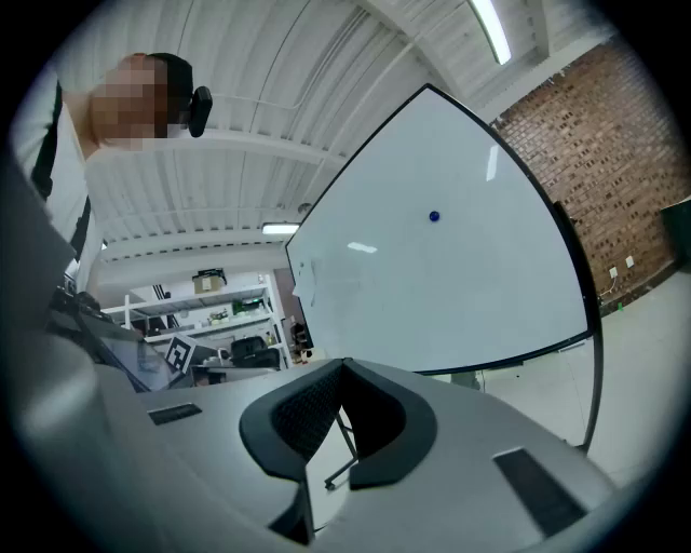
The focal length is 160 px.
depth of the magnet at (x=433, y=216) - 447 mm.
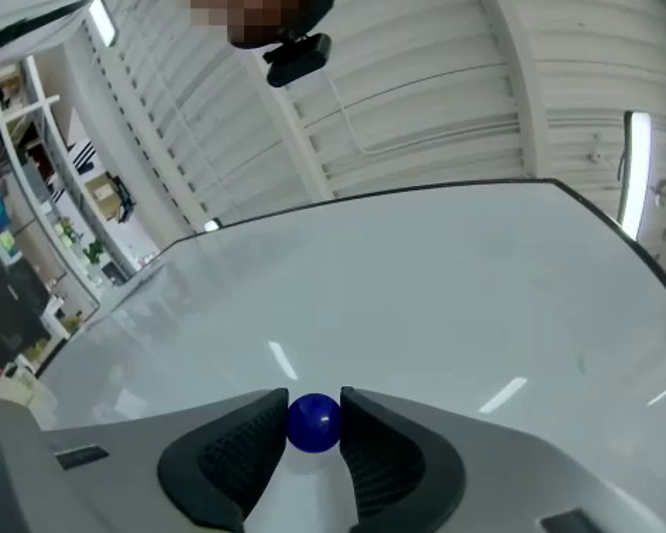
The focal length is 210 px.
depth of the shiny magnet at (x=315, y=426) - 83 mm.
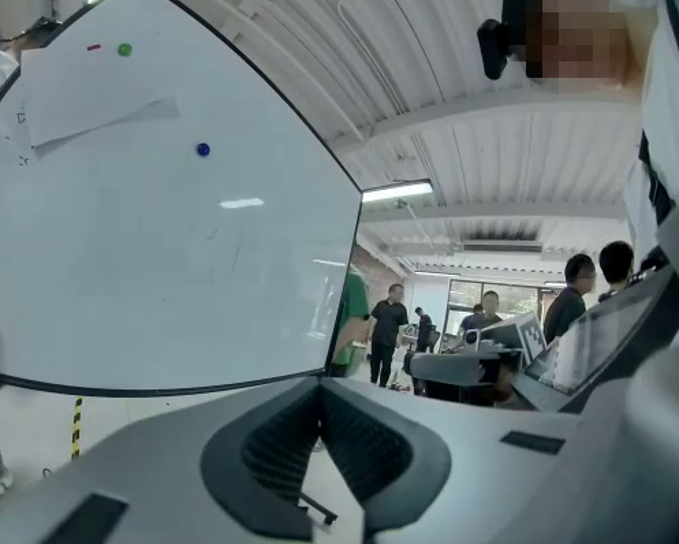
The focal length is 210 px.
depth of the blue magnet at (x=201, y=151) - 345 mm.
